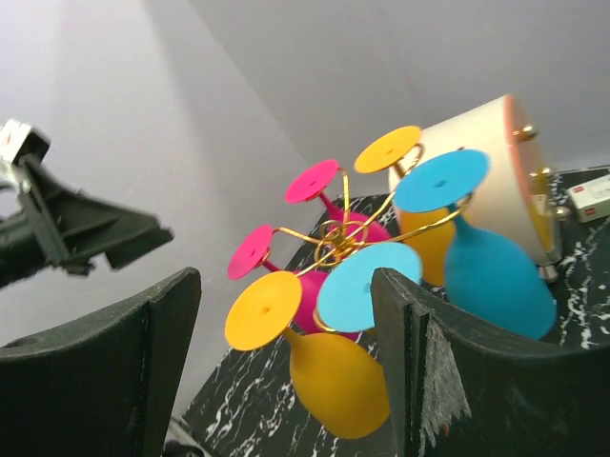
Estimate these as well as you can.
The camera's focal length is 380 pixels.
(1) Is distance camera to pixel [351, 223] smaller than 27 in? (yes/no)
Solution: Yes
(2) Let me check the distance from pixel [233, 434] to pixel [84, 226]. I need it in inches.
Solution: About 21.2 in.
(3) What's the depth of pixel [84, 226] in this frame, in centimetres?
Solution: Pixel [84, 226] sits about 32.2 cm away.
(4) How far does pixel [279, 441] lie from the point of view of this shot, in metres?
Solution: It's 0.624 m away.
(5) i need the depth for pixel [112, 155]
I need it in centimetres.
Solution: 77.3 cm from the camera.
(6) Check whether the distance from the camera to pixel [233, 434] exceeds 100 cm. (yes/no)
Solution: No
